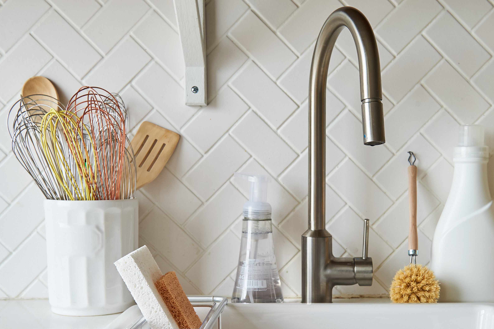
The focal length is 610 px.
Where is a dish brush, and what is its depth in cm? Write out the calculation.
Pixel: (413, 273)
Edge pixels: (410, 152), (414, 302)
Span in pixels = √((414 − 410)² + (302 − 152)²) = 150 px
Actual span ≈ 24.3 cm
Distance from the camera = focal length × actual span ÷ span in pixels = 610 × 24.3 ÷ 150 = 98.8 cm
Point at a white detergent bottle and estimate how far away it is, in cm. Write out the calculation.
Pixel: (470, 230)
Edge pixels: (469, 125), (471, 301)
Span in pixels = √((471 − 469)² + (301 − 125)²) = 176 px
Actual span ≈ 29.3 cm
Distance from the camera = focal length × actual span ÷ span in pixels = 610 × 29.3 ÷ 176 = 101.6 cm
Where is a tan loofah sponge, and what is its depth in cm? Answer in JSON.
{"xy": [178, 304], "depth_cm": 85.4}
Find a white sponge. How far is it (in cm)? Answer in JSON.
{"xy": [147, 291], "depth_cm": 81.5}
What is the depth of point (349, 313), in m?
0.967
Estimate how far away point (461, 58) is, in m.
1.077
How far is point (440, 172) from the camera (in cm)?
108.5
